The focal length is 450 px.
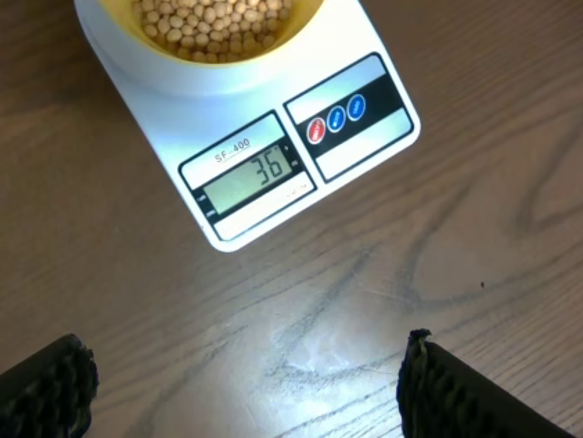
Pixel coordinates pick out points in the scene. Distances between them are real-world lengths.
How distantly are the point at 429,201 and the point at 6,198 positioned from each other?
0.271 metres

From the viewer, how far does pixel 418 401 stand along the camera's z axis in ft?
0.314

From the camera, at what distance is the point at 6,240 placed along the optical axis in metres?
0.263

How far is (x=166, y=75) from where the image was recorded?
20.9 centimetres

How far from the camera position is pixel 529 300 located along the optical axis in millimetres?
322

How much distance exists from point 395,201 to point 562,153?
0.123m

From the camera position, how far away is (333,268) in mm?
298

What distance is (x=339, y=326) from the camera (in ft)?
0.985

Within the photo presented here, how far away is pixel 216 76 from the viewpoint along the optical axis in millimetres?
208

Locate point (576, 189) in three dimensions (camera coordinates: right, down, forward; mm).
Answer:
(194, -21, 325)

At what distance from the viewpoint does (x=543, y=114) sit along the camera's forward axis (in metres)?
0.319

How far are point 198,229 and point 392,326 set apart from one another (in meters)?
0.143

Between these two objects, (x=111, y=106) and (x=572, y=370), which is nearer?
(x=111, y=106)

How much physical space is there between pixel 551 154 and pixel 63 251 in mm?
330

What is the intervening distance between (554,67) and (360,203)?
0.165 meters

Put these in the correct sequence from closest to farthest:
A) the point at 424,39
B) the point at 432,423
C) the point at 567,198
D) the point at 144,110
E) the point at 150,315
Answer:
the point at 432,423 → the point at 144,110 → the point at 150,315 → the point at 424,39 → the point at 567,198

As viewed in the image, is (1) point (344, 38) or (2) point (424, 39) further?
(2) point (424, 39)

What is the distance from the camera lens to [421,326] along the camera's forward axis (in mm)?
310

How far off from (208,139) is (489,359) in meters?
0.238

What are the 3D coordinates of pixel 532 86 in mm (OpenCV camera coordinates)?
(162, -90, 317)

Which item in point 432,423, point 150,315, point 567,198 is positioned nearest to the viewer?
point 432,423

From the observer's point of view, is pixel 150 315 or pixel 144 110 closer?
pixel 144 110

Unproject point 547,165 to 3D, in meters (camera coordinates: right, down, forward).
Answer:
(0.173, -0.037, 0.321)
